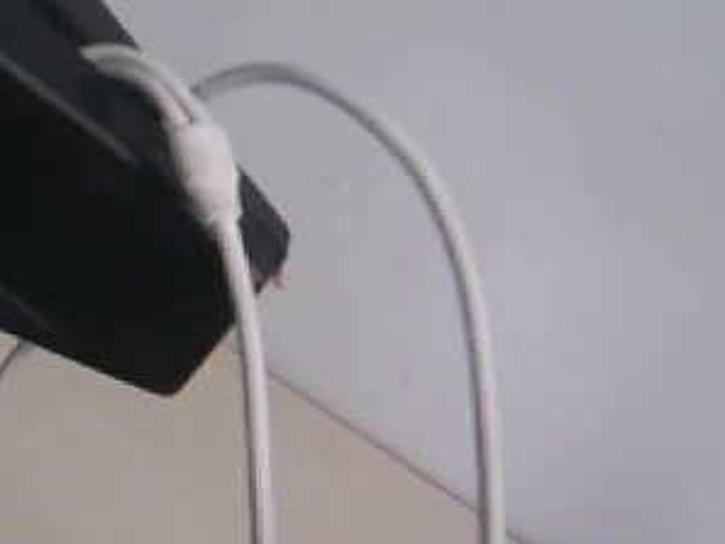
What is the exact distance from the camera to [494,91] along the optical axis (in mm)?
565

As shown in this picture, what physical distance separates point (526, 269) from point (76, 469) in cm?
23.7

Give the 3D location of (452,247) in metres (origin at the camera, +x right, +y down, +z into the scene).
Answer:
(0.044, -0.012, 0.588)

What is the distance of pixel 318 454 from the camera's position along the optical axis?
2.102ft

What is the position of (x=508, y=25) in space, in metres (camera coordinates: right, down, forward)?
(0.066, -0.112, 0.554)

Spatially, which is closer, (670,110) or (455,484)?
(670,110)

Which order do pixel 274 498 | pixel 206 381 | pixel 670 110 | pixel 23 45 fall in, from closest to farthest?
pixel 23 45 → pixel 670 110 → pixel 274 498 → pixel 206 381

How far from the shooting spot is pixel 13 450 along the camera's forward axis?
1.894 feet

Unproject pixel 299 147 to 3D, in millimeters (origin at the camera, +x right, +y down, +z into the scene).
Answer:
(-34, -66, 639)

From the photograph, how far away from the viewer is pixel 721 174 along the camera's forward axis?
1.679ft

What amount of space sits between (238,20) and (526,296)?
0.706ft

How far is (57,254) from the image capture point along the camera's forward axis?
12.9cm

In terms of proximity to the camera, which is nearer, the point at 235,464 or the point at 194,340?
the point at 194,340

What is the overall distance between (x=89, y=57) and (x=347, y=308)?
52.3 centimetres

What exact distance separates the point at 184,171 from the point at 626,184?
435 millimetres

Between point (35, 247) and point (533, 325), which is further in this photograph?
point (533, 325)

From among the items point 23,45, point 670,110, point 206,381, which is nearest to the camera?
point 23,45

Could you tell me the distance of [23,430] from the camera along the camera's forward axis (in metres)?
0.59

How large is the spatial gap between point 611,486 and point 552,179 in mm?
151

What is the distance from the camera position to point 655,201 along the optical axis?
531mm

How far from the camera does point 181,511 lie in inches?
22.49

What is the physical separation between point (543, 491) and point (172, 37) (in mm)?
319

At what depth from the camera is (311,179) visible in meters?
0.64
